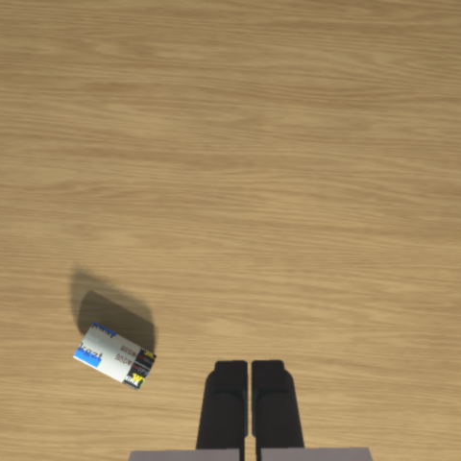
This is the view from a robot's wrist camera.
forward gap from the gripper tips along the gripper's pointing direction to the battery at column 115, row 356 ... 28.8 cm
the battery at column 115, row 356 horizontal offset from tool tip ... left 11.0 cm
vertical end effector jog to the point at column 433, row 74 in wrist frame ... up 10.0 cm
